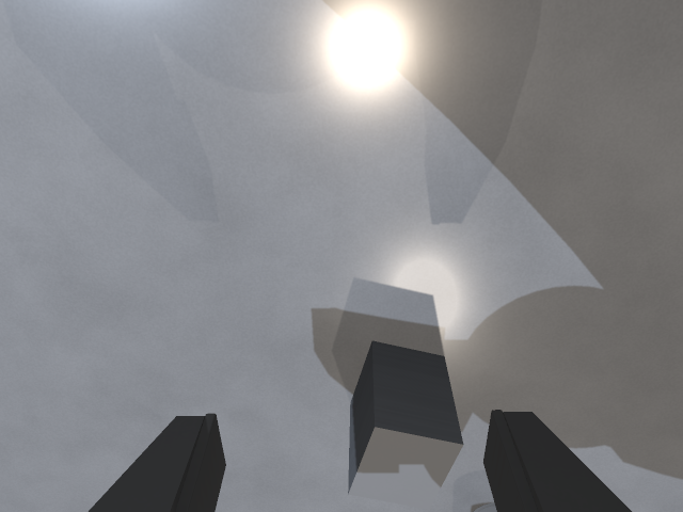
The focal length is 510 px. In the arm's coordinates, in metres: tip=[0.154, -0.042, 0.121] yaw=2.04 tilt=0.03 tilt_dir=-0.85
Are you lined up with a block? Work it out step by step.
Block: at (402, 427)
Where the gripper would land: (355, 303)
Error right in the image ≈ 0.012 m
Error up in the image ≈ -0.018 m
Image right, in the arm's axes = (cos(yaw), sin(yaw)) = (cos(2.04), sin(2.04)) = (-0.452, 0.892)
Image up, in the arm's axes = (-sin(yaw), cos(yaw)) = (-0.892, -0.452)
Move = error right × image right + error up × image up = 0.012 × (-0.452, 0.892) + (-0.018) × (-0.892, -0.452) = (0.011, 0.019) m
Target = tip + move = (0.154, -0.042) + (0.011, 0.019) = (0.165, -0.023) m
Distance to move = √(0.011² + 0.019²) = 0.022 m
Lined up (within 0.02 m)? 0.022 ≥ 0.02, so no
